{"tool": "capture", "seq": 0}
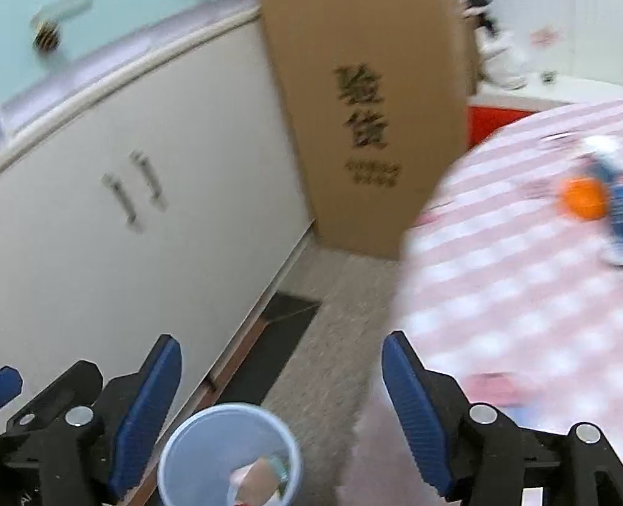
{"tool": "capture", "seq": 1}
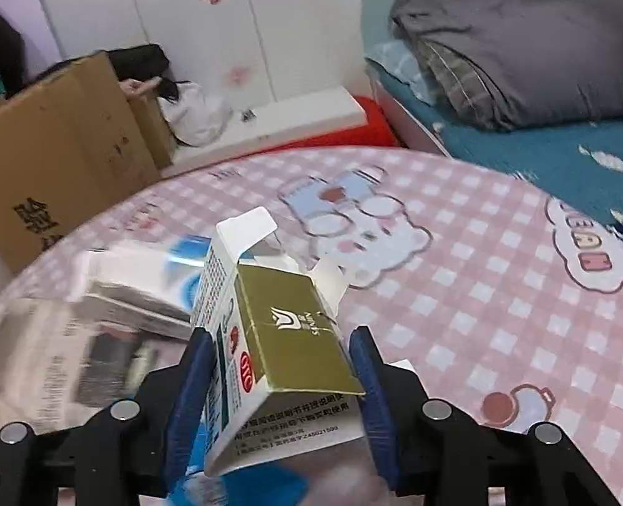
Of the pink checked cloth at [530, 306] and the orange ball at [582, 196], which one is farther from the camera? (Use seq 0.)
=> the orange ball
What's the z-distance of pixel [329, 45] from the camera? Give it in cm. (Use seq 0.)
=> 78.3 cm
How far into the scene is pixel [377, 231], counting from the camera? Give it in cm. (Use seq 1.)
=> 25.2 cm
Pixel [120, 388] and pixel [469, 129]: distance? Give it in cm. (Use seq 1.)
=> 92.5 cm
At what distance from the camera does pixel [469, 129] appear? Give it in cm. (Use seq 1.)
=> 86.5 cm
